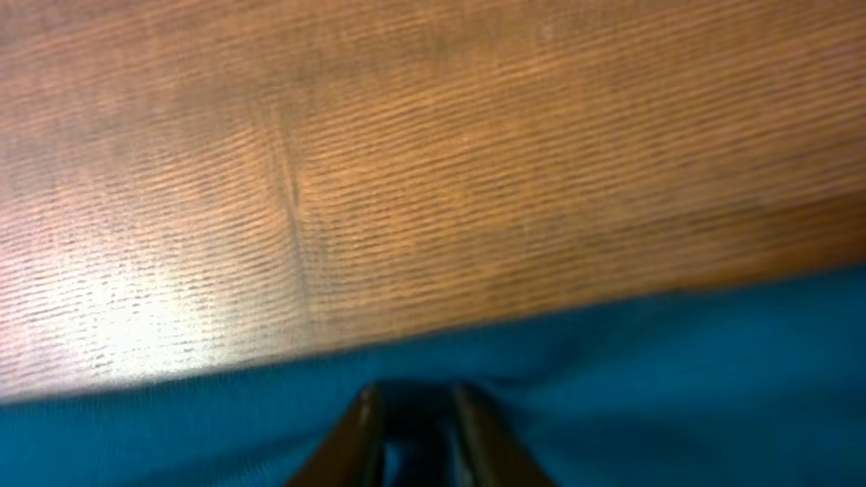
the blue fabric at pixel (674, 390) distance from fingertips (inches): 2.2
